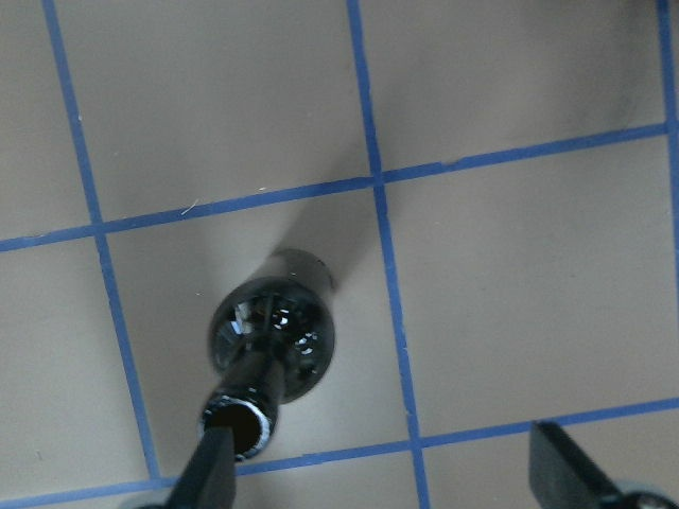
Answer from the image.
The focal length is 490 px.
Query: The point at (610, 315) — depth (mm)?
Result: 451 millimeters
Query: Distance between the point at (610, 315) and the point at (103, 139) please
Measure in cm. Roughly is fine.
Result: 48 centimeters
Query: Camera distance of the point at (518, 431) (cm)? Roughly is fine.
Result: 47 centimeters
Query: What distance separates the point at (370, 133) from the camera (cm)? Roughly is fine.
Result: 43 centimeters
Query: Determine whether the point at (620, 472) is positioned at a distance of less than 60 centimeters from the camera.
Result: yes
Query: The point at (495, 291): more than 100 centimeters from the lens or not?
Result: no
